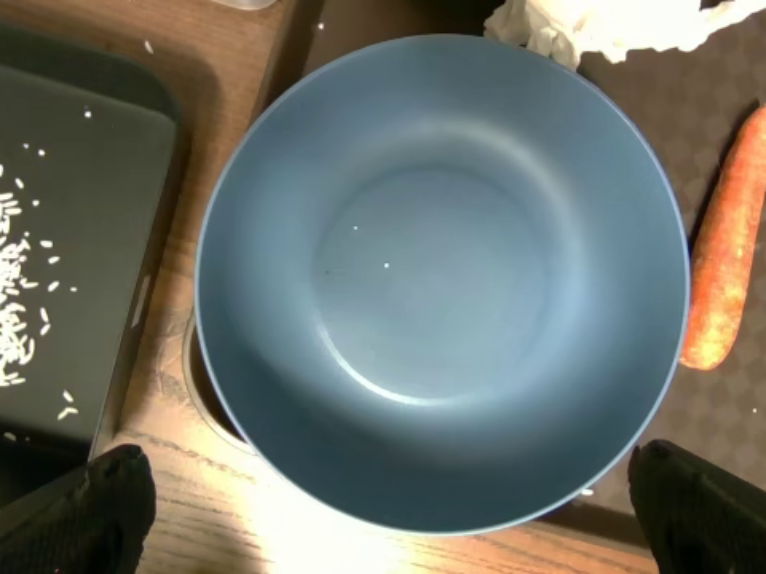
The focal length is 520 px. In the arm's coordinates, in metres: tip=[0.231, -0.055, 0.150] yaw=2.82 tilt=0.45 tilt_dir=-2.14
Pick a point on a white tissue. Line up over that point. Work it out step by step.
White tissue: pixel (564, 29)
Spot straight below the gripper: (349, 350)
Error right in the picture ~ 0.097 m
Error up in the picture ~ 0.149 m
Picture right, in the arm's axes = (cos(yaw), sin(yaw)) = (cos(2.82), sin(2.82)) = (-0.949, 0.316)
Picture up, in the arm's axes = (-sin(yaw), cos(yaw)) = (-0.316, -0.949)
Move = error right * picture right + error up * picture up = 0.097 * (-0.949, 0.316) + 0.149 * (-0.316, -0.949) = (-0.139, -0.111) m
Goal = tip + move = (0.231, -0.055) + (-0.139, -0.111) = (0.092, -0.166) m
Distance to move = sqrt((-0.139)**2 + (-0.111)**2) = 0.178 m
Already lined up (within 0.02 m)? 0.178 >= 0.02, so no
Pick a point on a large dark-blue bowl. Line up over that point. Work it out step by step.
Large dark-blue bowl: pixel (442, 268)
Spot straight below the gripper: (349, 350)
Error right in the picture ~ 0.046 m
Error up in the picture ~ 0.040 m
Picture right, in the arm's axes = (cos(yaw), sin(yaw)) = (cos(2.82), sin(2.82)) = (-0.949, 0.316)
Picture up, in the arm's axes = (-sin(yaw), cos(yaw)) = (-0.316, -0.949)
Move = error right * picture right + error up * picture up = 0.046 * (-0.949, 0.316) + 0.040 * (-0.316, -0.949) = (-0.056, -0.023) m
Goal = tip + move = (0.231, -0.055) + (-0.056, -0.023) = (0.175, -0.078) m
Distance to move = sqrt((-0.056)**2 + (-0.023)**2) = 0.061 m
Already lined up (within 0.02 m)? 0.061 >= 0.02, so no
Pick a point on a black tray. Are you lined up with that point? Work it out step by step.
Black tray: pixel (102, 177)
Spot straight below the gripper: (349, 350)
Error right in the picture ~ -0.113 m
Error up in the picture ~ 0.080 m
Picture right, in the arm's axes = (cos(yaw), sin(yaw)) = (cos(2.82), sin(2.82)) = (-0.949, 0.316)
Picture up, in the arm's axes = (-sin(yaw), cos(yaw)) = (-0.316, -0.949)
Move = error right * picture right + error up * picture up = -0.113 * (-0.949, 0.316) + 0.080 * (-0.316, -0.949) = (0.082, -0.112) m
Goal = tip + move = (0.231, -0.055) + (0.082, -0.112) = (0.313, -0.167) m
Distance to move = sqrt(0.082**2 + (-0.112)**2) = 0.139 m
Lined up (within 0.02 m)? 0.139 >= 0.02, so no
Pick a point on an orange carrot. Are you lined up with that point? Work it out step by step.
Orange carrot: pixel (726, 239)
Spot straight below the gripper: (349, 350)
Error right in the picture ~ 0.178 m
Error up in the picture ~ 0.054 m
Picture right, in the arm's axes = (cos(yaw), sin(yaw)) = (cos(2.82), sin(2.82)) = (-0.949, 0.316)
Picture up, in the arm's axes = (-sin(yaw), cos(yaw)) = (-0.316, -0.949)
Move = error right * picture right + error up * picture up = 0.178 * (-0.949, 0.316) + 0.054 * (-0.316, -0.949) = (-0.186, 0.005) m
Goal = tip + move = (0.231, -0.055) + (-0.186, 0.005) = (0.045, -0.050) m
Distance to move = sqrt((-0.186)**2 + 0.005**2) = 0.186 m
Lined up (within 0.02 m)? 0.186 >= 0.02, so no
